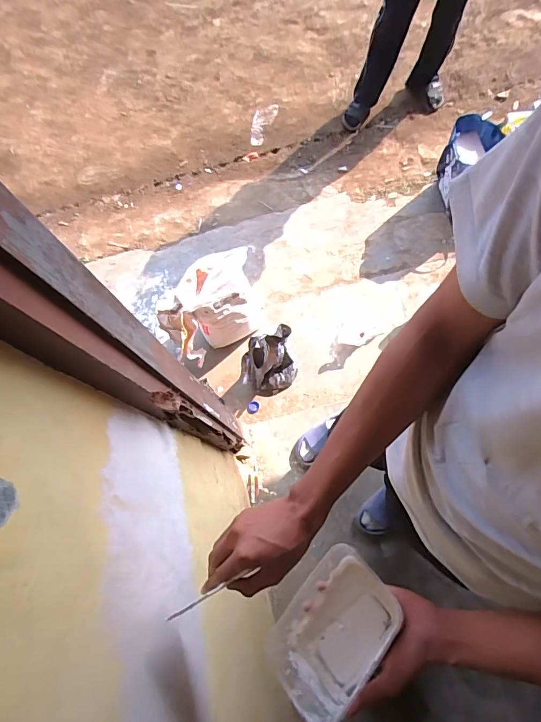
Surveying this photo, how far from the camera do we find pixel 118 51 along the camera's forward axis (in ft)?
6.764

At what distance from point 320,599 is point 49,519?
35.4 centimetres

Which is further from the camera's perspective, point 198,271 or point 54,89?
point 54,89

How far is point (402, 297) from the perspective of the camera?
162.3 centimetres

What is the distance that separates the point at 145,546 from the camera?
514 mm

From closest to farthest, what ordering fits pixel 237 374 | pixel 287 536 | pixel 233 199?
pixel 287 536
pixel 237 374
pixel 233 199

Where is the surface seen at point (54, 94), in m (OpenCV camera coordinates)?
(-1.098, -1.354, 2.045)

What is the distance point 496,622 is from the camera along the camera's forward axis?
0.422 m

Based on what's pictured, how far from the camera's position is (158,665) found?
47.7 centimetres

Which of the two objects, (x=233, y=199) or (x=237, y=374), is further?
(x=233, y=199)

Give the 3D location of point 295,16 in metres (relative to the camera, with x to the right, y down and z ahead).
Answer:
(0.126, -1.747, 2.042)

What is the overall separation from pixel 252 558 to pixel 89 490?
0.187 metres

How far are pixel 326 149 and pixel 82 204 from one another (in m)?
1.186

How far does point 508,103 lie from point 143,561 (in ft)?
7.867

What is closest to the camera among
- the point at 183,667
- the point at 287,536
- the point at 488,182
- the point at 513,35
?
the point at 488,182

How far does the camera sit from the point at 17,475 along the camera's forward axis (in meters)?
0.321

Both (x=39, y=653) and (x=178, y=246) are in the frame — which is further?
(x=178, y=246)

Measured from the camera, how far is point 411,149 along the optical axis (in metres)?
1.852

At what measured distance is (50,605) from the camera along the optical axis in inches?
12.41

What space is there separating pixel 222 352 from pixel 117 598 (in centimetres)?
121.3

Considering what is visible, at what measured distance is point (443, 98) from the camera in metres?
1.913

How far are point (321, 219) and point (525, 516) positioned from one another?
63.51 inches

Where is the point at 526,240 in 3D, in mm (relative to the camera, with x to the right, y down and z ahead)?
(169, -80, 266)
